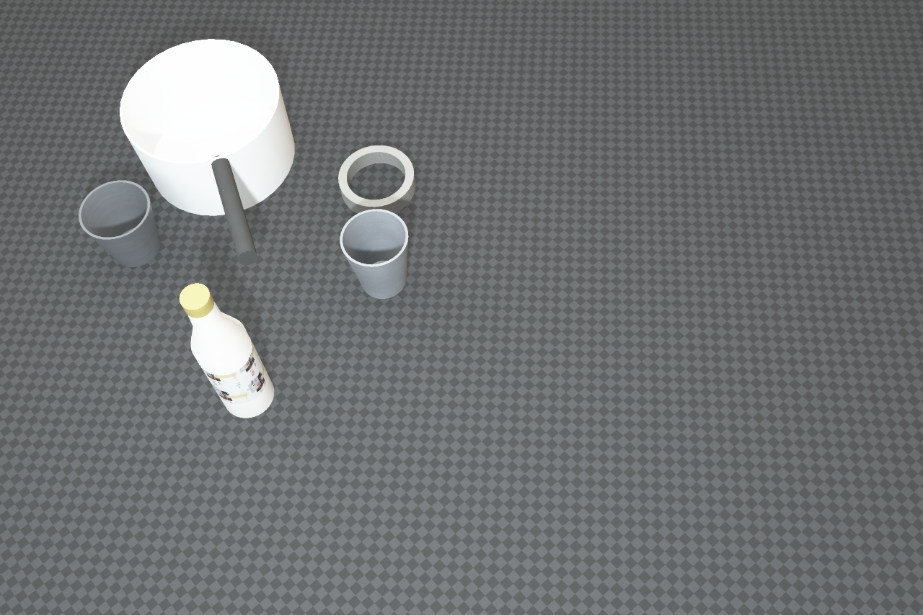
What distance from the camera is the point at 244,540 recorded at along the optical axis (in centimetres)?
114.7

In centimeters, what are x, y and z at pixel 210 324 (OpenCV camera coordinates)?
(-25.2, 1.7, 105.6)

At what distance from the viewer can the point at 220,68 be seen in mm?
1399

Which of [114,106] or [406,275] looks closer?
[406,275]

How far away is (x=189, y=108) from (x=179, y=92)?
0.114 feet

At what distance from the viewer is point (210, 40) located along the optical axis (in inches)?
53.42

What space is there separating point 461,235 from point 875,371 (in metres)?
0.515

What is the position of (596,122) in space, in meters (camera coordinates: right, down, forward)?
(0.180, -0.247, 1.402)

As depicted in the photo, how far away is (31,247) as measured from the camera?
1.353m

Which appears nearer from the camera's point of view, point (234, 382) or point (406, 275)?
point (234, 382)

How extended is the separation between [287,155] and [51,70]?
16.02 inches

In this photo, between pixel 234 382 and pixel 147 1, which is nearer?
pixel 234 382

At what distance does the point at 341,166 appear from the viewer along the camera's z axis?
1.359 metres

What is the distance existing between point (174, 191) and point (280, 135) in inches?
5.97

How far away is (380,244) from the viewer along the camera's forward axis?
50.56 inches

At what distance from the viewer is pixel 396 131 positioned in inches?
55.65

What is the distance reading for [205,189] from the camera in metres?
1.310

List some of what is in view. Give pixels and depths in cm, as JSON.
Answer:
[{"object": "pot", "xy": [207, 122], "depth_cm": 143.4}, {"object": "bottle", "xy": [226, 355], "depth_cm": 109.3}]
